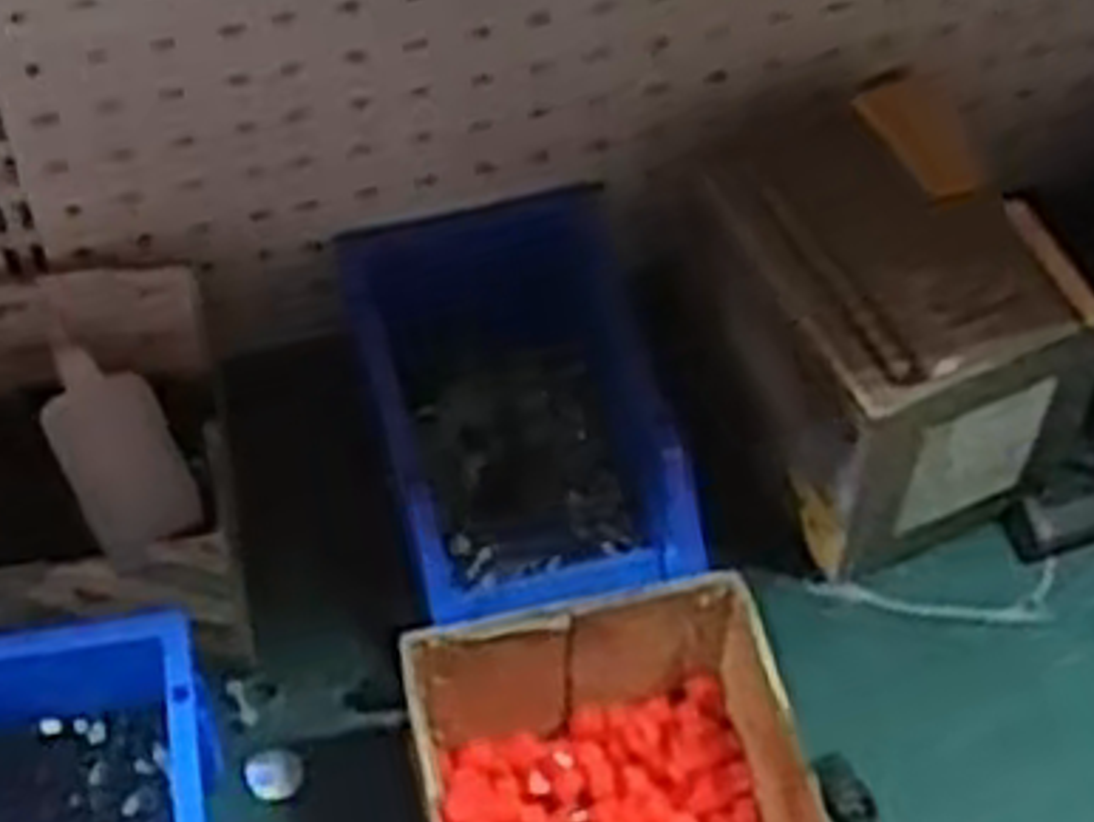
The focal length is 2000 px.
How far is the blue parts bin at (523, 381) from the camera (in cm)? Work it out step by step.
Opposite edges: (472, 209), (577, 604)
Real size ≈ 16.9 cm
Size in the image = sqrt((577 - 472)^2 + (604 - 209)^2) = 409 px
Distance from the camera = focal length * real size / size in the image = 2000 * 16.9 / 409 = 82.6 cm
